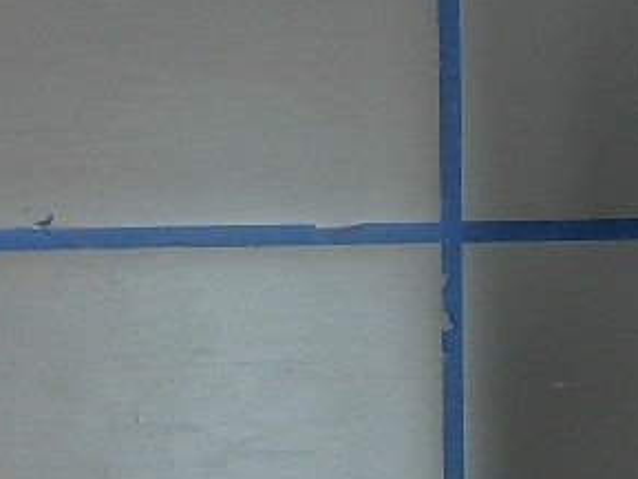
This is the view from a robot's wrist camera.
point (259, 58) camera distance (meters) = 0.48
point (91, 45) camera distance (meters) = 0.49
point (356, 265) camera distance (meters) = 0.49
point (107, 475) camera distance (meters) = 0.51
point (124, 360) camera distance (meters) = 0.50
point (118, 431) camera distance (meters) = 0.51
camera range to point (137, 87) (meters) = 0.49
